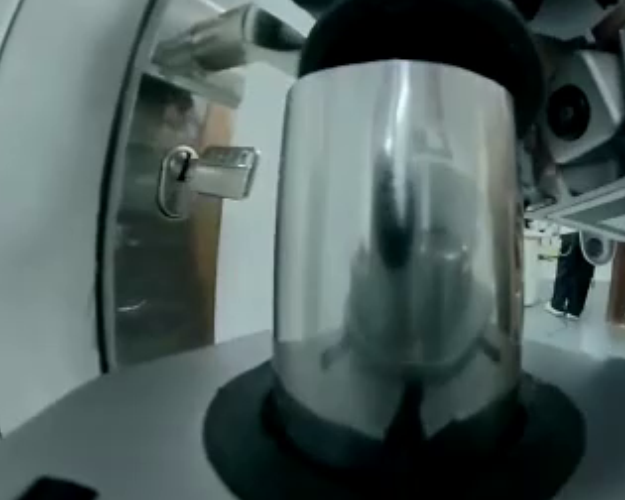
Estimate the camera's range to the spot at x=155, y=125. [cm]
The depth is 14.5 cm.

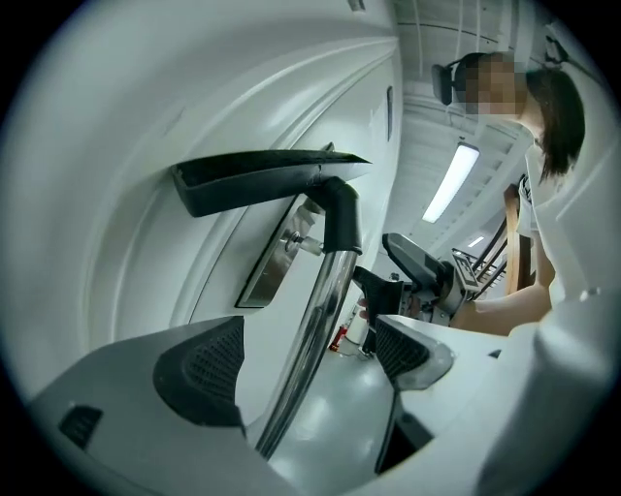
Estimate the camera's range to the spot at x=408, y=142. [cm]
The depth is 122.3 cm.

